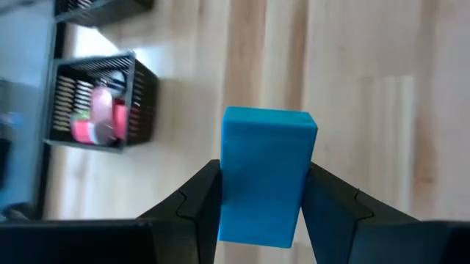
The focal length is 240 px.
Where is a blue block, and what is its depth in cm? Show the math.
Position in the image: (268, 136)
Opposite edges: (222, 172), (304, 181)
Size in the image = √((304 − 222)² + (181 − 172)²) = 82 px
Physical size ≈ 3.2 cm
Depth = focal length × physical size / size in the image = 240 × 3.2 / 82 = 9.4 cm
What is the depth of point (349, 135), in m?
0.208
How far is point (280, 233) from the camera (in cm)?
10.6
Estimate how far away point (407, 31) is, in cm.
19.3
